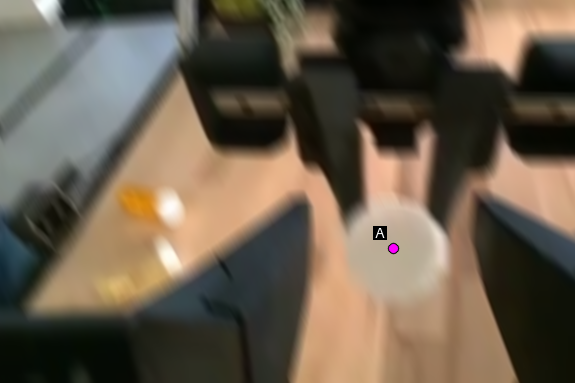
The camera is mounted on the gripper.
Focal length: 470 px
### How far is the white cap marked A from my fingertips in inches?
0.7

